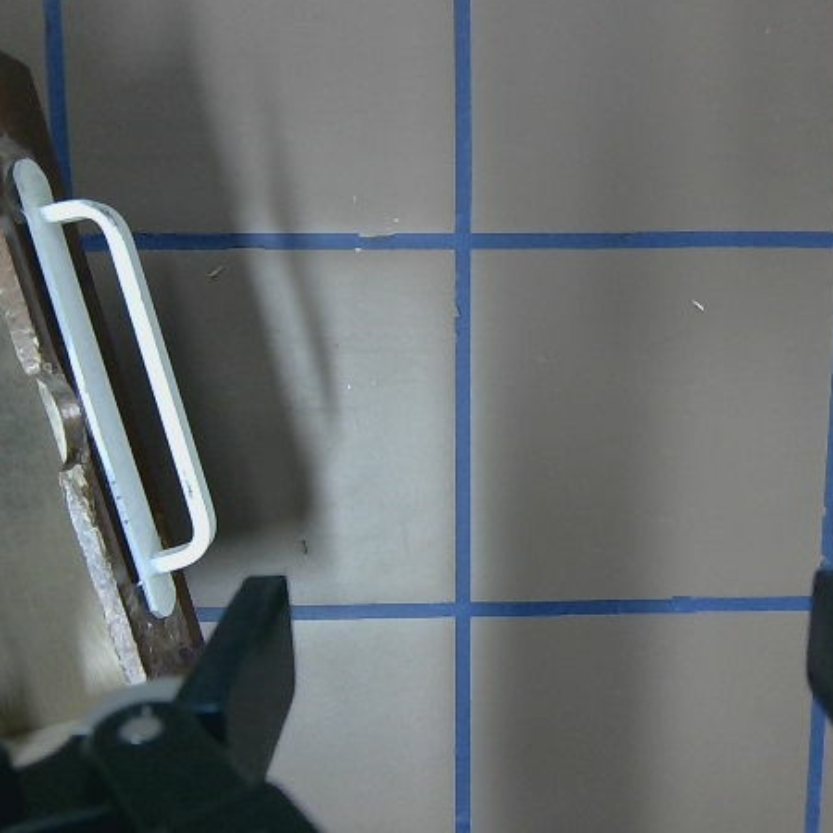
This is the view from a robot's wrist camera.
**The white handle length?**
6.4 in

**Depth estimate for the white handle, please.**
15.0 in

